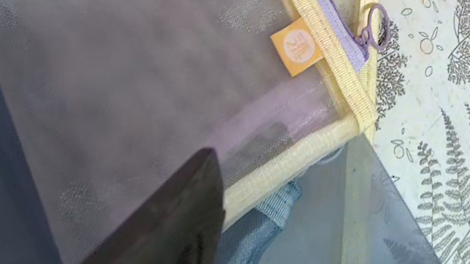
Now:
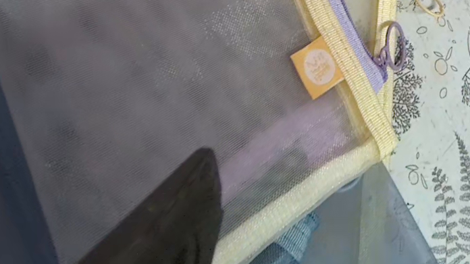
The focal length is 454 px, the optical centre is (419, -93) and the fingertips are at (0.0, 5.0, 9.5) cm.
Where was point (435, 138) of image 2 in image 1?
[421, 114]
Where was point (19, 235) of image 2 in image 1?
[17, 205]
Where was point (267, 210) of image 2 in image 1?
[248, 178]
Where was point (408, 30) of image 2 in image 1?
[393, 12]
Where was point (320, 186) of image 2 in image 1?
[300, 157]
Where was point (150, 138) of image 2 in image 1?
[137, 114]
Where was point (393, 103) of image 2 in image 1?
[377, 81]
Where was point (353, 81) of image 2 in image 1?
[333, 59]
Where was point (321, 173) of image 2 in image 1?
[301, 145]
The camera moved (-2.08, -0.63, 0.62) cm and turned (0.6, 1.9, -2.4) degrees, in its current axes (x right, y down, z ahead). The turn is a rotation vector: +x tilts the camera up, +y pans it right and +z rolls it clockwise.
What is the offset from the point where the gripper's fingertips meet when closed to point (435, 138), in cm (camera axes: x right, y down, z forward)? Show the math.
In image 1: (421, 114)
Lens distortion: small
With the camera's turn undone = (421, 114) rotated by (-0.6, -1.9, 2.4) degrees = (397, 120)
Shift in x = 397 - 435 = -38 px
Pixels from centre = 397 - 419 = -22 px
Depth = (focal length * move right - pixels from centre * move ahead) / shift = (454 * (-2.08) - (-22) * 0.62) / (-38) = (-944.32 - (-13.64)) / (-38) = -930.68 / (-38) = 24.5 cm
Right of the camera ~ 0.9 cm
Down from the camera ~ 11.7 cm
From the fingertips = (right, down, depth) - fingertips = (0.9, 11.7, 24.5) - (0.0, 5.0, 9.5) = (0.9, 6.7, 15.0) cm
Between the fingers? no
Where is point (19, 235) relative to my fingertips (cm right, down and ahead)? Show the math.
In image 1: (17, 205)
Lens distortion: small
With the camera's turn undone = (17, 205) rotated by (-0.6, -1.9, 2.4) degrees = (-27, 203)
Shift in x = -27 - 19 = -46 px
Pixels from centre = -27 - 419 = -446 px
Depth = (focal length * move right - pixels from centre * move ahead) / shift = (454 * (-2.08) - (-446) * 0.62) / (-46) = (-944.32 - (-276.52)) / (-46) = -667.8 / (-46) = 14.5 cm
Right of the camera ~ -12.8 cm
Down from the camera ~ 9.8 cm
From the fingertips = (right, down, depth) - fingertips = (-12.8, 9.8, 14.5) - (0.0, 5.0, 9.5) = (-12.8, 4.8, 5.0) cm
Between the fingers? no
